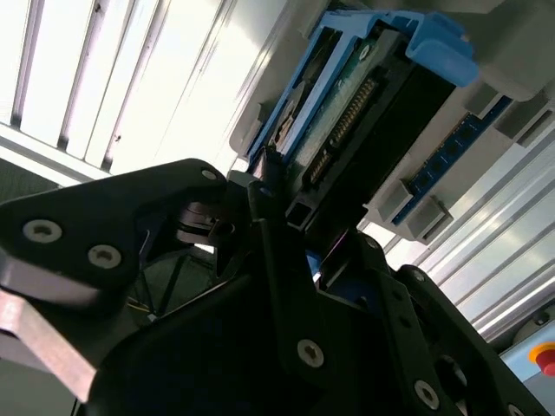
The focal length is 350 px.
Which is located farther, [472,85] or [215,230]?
[472,85]

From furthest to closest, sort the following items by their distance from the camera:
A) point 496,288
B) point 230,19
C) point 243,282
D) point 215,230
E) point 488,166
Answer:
point 496,288 > point 488,166 > point 230,19 > point 215,230 > point 243,282

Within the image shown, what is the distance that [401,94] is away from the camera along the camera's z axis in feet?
0.311

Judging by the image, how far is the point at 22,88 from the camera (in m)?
0.281

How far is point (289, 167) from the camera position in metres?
0.142

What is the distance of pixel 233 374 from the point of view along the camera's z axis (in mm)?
62

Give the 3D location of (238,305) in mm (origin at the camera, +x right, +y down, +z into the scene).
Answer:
(-8, 22, 77)

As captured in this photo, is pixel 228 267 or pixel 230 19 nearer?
pixel 228 267

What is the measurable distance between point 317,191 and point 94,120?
0.255m

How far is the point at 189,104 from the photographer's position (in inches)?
11.17

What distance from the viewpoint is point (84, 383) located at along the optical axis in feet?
0.192

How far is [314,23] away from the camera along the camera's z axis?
0.757 ft

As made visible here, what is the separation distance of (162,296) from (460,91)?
1.296 meters

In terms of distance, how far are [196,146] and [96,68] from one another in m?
0.098

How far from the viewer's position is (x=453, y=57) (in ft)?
0.282

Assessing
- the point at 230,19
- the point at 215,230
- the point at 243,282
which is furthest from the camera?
the point at 230,19

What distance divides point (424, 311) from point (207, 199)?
7.6cm

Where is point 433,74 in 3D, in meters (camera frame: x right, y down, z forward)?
(0.042, -0.036, 0.092)

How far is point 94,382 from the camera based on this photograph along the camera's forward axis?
0.179ft

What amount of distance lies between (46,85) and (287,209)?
0.270 meters

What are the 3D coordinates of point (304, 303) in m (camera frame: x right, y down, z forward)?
(0.006, 0.022, 0.076)

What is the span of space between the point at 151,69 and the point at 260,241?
234 mm

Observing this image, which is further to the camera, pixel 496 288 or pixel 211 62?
pixel 496 288
